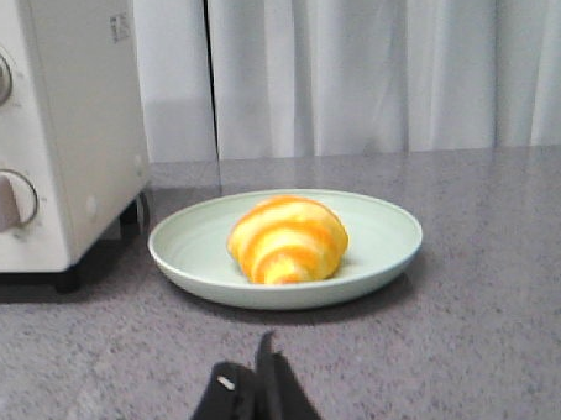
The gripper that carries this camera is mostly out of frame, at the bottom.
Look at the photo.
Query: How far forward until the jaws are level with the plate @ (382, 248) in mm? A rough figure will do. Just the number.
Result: 321
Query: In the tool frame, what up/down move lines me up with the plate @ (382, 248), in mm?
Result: down 93
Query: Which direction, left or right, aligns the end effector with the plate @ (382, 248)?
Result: right
